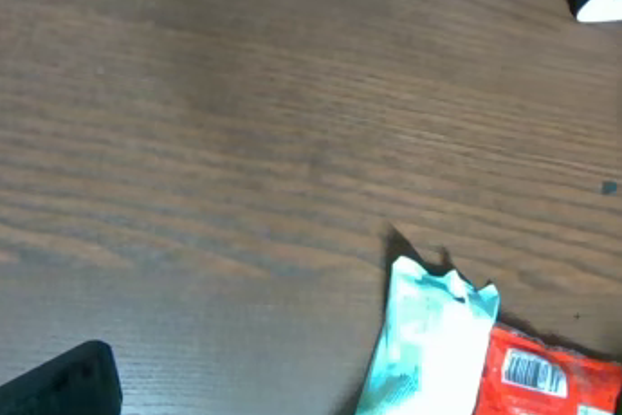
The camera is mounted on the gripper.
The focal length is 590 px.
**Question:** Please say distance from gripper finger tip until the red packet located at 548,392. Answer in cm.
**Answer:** 30.4 cm

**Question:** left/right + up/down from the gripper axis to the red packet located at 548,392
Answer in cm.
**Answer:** right 9.9 cm and down 21.2 cm

